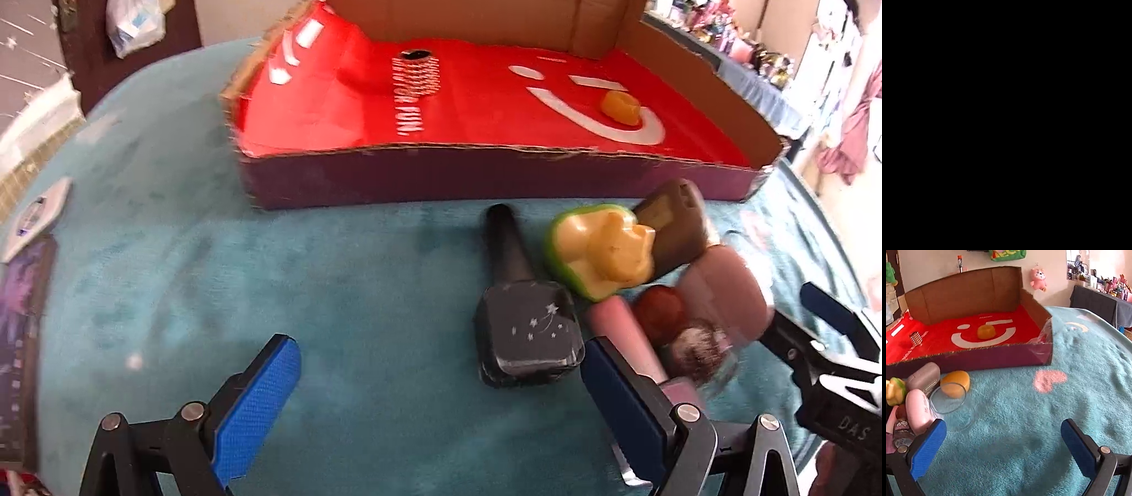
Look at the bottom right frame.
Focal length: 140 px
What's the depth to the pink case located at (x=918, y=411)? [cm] Roughly 10.0 cm.
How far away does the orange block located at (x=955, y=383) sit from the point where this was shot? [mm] 152 mm, roughly.
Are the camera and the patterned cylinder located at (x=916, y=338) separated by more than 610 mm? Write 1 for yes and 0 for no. 0
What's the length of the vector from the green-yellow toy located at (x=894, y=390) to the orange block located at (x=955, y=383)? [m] Estimated: 0.080 m.
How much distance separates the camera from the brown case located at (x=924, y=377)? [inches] The camera is 5.2 in from the brown case located at (x=924, y=377).
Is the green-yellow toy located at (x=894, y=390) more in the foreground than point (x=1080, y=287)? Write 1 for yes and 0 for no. 1
